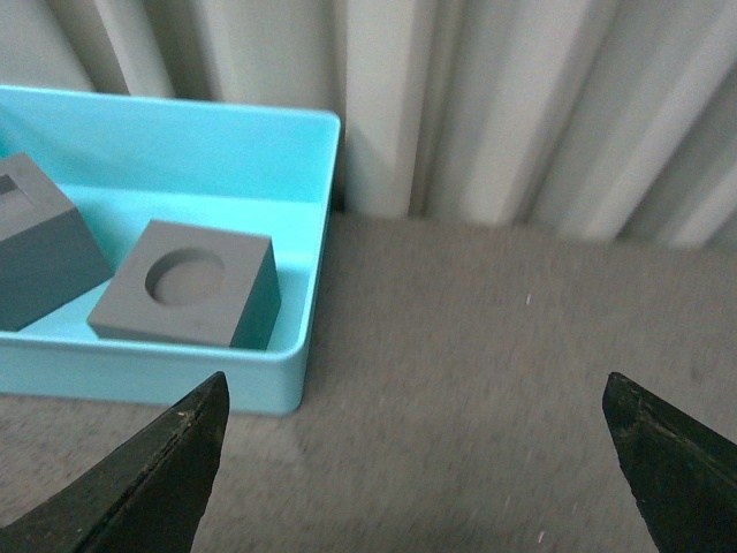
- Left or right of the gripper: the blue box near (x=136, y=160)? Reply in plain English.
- For alignment with the blue box, the direction of travel is left.
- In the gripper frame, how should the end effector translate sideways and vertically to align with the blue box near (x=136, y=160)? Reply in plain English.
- In the gripper's frame, pointing the fingers straight at the blue box near (x=136, y=160) calls for a shift of 23.1 cm to the left and 4.7 cm down.
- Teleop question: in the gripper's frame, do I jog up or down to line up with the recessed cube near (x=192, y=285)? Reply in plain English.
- In the end effector's frame, pointing straight at the recessed cube near (x=192, y=285) requires the gripper to move down.
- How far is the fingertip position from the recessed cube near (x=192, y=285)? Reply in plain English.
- Distance from the claw tips to the recessed cube near (x=192, y=285) is estimated at 24.3 cm.
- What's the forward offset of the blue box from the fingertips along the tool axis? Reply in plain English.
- Counting only the direction the gripper points, the blue box is ahead of the jaw tips by 35.6 cm.
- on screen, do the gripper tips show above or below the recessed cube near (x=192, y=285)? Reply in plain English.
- In the image, the gripper tips are below the recessed cube near (x=192, y=285).
